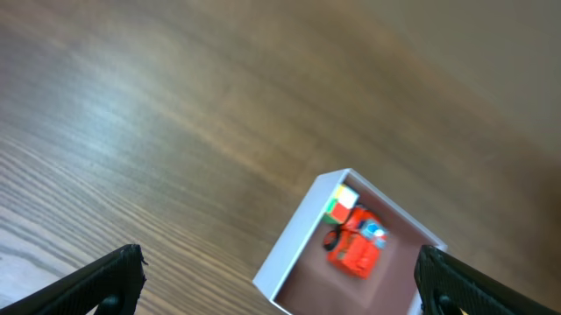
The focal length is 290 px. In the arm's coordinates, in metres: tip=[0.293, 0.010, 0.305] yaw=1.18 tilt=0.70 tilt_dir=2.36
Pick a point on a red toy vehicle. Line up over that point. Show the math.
Red toy vehicle: at (355, 241)
Spot straight below the gripper: (209, 221)
Gap right in the image: about 0.191 m
Gap up in the image: about -0.026 m
Image right, in the arm's axes = (cos(yaw), sin(yaw)) = (cos(1.18), sin(1.18)) = (0.381, 0.925)
Image up, in the arm's axes = (-sin(yaw), cos(yaw)) = (-0.925, 0.381)
Move = gap right * image right + gap up * image up = 0.191 * (0.381, 0.925) + (-0.026) * (-0.925, 0.381) = (0.097, 0.167) m
Target = tip + move = (0.293, 0.010) + (0.097, 0.167) = (0.390, 0.177) m
Distance to move = sqrt(0.097^2 + 0.167^2) = 0.193 m
Lined up already (within 0.02 m)? 0.193 >= 0.02, so no
